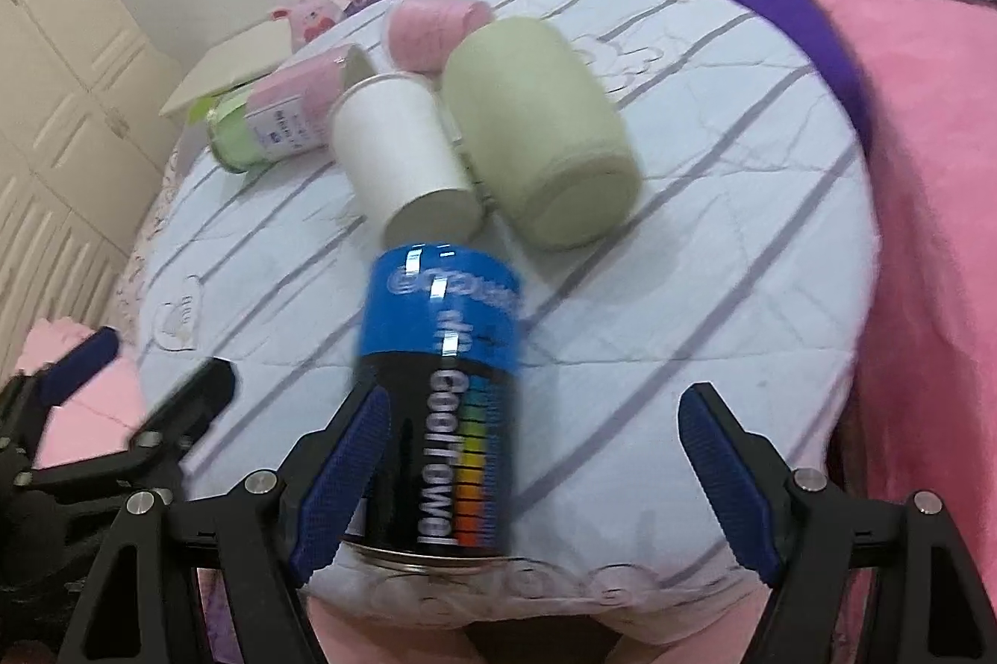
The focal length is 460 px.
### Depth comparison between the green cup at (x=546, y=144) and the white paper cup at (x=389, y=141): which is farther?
white paper cup

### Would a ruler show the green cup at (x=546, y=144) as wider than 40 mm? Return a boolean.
True

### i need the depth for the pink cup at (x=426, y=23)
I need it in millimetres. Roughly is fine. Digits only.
285

